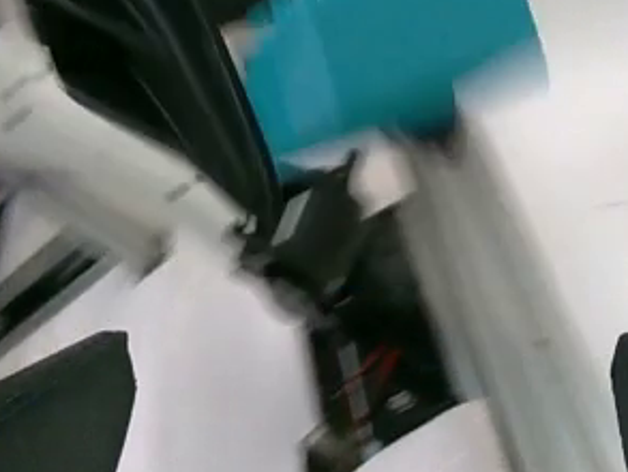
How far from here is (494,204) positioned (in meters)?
0.610

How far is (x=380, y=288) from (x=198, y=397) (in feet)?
0.672

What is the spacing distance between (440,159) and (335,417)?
225 millimetres

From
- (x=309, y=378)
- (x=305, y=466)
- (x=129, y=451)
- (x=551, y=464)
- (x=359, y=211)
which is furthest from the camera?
(x=129, y=451)

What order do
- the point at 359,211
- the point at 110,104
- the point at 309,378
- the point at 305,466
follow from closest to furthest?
the point at 110,104, the point at 359,211, the point at 305,466, the point at 309,378

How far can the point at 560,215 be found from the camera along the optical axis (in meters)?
0.558

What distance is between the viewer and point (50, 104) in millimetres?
503

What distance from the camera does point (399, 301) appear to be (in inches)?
23.76

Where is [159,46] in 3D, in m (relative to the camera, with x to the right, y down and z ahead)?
(-0.033, -0.041, 0.187)

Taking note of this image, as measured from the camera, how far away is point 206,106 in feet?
0.611

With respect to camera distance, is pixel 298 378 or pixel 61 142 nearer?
pixel 61 142

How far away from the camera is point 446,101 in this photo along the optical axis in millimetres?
145

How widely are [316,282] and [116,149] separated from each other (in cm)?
14.2

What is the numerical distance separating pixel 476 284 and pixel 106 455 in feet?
1.516

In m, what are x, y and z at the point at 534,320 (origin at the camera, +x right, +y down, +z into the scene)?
(0.141, 0.054, 0.527)

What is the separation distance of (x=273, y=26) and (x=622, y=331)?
1.265 feet

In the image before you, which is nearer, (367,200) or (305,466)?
(305,466)

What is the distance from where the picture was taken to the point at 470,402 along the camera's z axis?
1.697 feet

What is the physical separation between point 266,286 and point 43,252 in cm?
66.4

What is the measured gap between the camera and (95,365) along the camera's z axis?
13.6 centimetres

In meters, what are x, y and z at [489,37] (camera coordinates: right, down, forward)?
(0.030, -0.034, 0.143)

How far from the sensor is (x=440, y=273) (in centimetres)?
60.9

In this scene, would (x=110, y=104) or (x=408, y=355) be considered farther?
(x=408, y=355)
